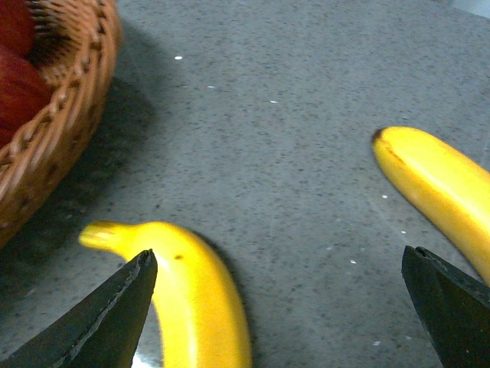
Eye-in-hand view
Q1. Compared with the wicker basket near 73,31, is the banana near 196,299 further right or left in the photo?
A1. Right

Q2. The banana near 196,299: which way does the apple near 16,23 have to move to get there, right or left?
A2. Right

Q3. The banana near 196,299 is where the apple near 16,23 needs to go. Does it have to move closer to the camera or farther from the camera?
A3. Closer

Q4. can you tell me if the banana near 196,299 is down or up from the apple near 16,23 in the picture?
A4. Down

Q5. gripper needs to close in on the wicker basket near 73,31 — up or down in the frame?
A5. Up

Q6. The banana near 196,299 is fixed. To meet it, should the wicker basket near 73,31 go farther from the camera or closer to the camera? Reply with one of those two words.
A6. Closer

